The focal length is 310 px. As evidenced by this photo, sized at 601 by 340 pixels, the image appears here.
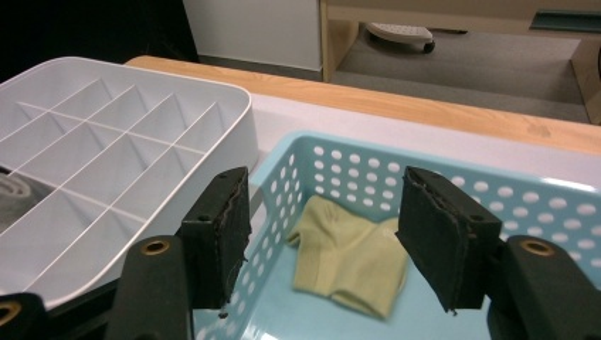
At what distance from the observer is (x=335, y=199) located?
11.08 inches

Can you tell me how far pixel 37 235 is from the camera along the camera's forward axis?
257 millimetres

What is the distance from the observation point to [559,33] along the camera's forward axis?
3.540 feet

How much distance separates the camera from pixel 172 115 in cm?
36.5

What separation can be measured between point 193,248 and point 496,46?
6.871ft

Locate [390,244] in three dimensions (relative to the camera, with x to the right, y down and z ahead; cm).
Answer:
(7.1, 5.8, 24.0)

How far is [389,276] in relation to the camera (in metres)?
0.226

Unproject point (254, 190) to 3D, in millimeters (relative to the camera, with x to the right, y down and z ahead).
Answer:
(-31, 14, 209)

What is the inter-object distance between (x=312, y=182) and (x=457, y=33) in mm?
1999

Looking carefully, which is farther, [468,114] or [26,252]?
[468,114]

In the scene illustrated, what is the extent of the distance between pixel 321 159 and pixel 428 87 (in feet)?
4.614

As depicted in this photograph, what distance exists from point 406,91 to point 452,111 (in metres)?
1.123

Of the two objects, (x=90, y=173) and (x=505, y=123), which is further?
(x=505, y=123)

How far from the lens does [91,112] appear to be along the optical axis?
398 millimetres

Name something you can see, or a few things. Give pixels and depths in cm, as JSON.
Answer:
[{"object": "pale yellow-green folded sock", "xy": [350, 258], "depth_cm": 24.0}]

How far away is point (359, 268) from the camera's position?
22.7 cm

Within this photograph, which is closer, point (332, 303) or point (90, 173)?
point (332, 303)

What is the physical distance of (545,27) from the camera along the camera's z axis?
1.083 m
